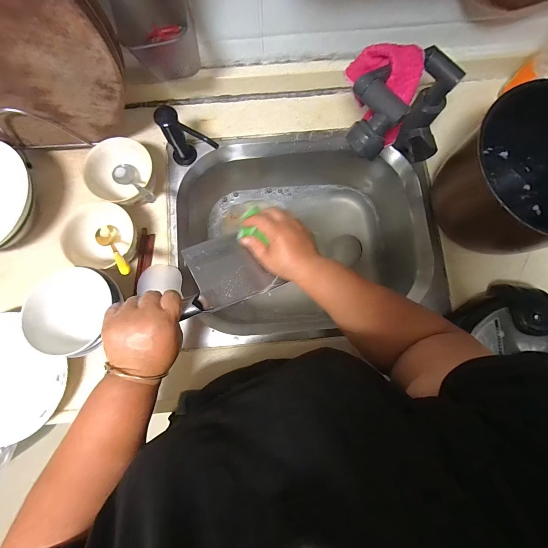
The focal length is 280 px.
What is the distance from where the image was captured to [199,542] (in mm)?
173

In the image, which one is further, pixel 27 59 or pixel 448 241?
pixel 448 241

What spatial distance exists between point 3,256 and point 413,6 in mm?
876

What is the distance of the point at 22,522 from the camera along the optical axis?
0.809 ft

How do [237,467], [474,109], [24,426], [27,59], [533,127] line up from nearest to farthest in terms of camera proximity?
[237,467], [27,59], [24,426], [533,127], [474,109]

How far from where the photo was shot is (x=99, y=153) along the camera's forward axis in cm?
48.8

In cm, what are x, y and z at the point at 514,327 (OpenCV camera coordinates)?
(38.2, 8.6, 44.7)

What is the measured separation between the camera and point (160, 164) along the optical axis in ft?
1.77

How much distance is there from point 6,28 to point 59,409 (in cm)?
49.8

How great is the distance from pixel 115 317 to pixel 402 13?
707 millimetres

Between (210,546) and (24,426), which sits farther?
(24,426)

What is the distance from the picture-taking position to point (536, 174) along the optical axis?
51.1 cm

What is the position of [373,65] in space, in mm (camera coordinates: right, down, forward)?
(131, -273, 367)

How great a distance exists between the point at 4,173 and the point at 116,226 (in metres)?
0.22

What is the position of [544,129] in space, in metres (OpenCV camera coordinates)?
(0.464, -0.248, 0.481)

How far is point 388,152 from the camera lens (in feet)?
1.82

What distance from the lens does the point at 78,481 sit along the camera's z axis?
0.26 m

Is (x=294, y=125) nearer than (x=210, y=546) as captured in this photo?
No

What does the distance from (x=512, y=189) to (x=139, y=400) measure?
0.72 meters

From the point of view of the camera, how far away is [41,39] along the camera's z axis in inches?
12.86

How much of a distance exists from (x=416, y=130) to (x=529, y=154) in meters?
0.21

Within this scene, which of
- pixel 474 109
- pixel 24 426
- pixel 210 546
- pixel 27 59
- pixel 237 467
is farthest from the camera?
pixel 474 109

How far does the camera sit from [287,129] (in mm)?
562
